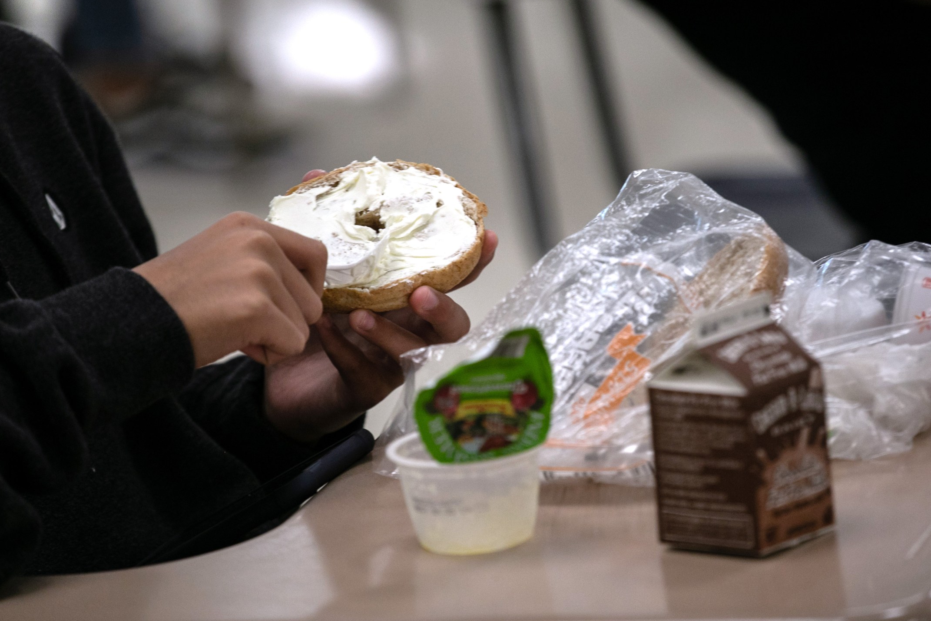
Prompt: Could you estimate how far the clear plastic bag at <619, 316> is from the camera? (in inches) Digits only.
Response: 27.2

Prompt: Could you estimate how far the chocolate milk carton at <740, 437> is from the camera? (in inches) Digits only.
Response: 21.4

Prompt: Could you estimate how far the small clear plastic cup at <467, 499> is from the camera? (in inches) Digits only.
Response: 23.1

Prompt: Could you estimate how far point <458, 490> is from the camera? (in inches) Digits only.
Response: 23.1

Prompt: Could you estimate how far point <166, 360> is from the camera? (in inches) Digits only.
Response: 25.2

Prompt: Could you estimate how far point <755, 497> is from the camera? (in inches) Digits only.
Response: 21.5

